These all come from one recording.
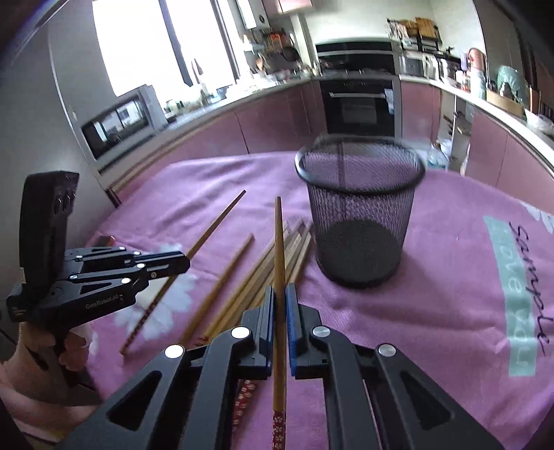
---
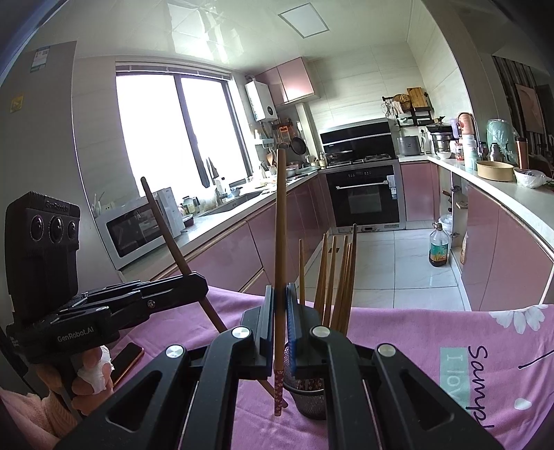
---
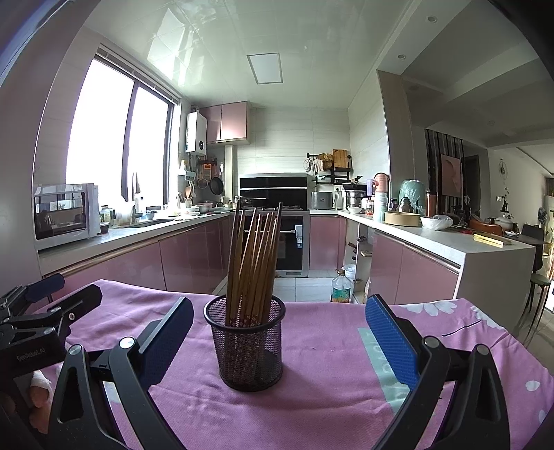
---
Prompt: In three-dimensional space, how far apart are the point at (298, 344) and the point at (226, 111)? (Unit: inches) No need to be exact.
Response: 111

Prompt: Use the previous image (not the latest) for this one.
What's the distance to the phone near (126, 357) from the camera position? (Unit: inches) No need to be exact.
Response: 13

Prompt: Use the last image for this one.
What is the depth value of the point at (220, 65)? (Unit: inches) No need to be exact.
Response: 57

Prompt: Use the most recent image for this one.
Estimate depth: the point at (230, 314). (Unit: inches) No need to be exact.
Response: 9

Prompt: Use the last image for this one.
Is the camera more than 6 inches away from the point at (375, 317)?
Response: Nope.

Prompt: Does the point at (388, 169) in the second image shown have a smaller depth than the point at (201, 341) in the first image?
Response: Nope.

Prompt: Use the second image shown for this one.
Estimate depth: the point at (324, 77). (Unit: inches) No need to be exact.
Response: 80

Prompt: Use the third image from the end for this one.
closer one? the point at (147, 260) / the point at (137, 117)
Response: point at (147, 260)

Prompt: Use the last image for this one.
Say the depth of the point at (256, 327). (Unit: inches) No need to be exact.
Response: 7

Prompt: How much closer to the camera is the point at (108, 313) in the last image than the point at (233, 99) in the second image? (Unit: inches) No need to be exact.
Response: 66

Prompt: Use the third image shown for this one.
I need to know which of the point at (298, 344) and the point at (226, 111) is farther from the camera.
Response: point at (226, 111)

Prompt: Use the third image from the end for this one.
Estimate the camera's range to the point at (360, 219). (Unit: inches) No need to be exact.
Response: 4

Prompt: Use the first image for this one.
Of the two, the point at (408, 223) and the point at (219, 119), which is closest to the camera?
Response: point at (408, 223)

